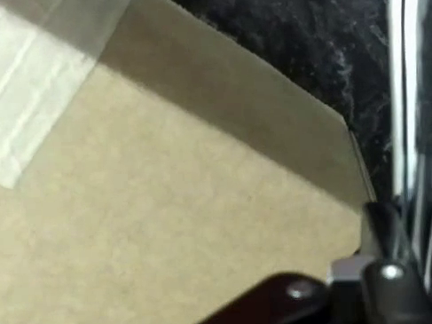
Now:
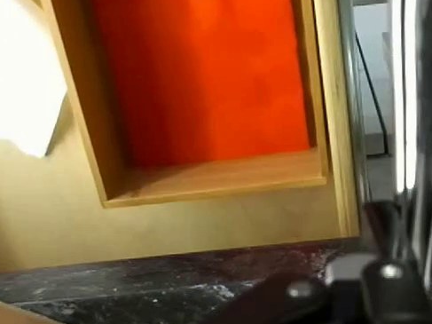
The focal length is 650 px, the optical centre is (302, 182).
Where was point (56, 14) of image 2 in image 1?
out of view
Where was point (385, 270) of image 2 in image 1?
on the gripper
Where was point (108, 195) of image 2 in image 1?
out of view
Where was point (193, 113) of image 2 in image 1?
out of view
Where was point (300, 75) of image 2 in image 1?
out of view
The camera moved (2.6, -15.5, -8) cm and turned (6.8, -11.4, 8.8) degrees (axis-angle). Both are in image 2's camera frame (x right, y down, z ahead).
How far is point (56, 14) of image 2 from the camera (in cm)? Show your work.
In image 1: out of view, so can't triangulate
Depth by eye ≈ 38.9 cm
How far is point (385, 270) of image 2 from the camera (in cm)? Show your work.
In image 1: it moves with the camera, so can't triangulate
Depth by eye ≈ 12.7 cm
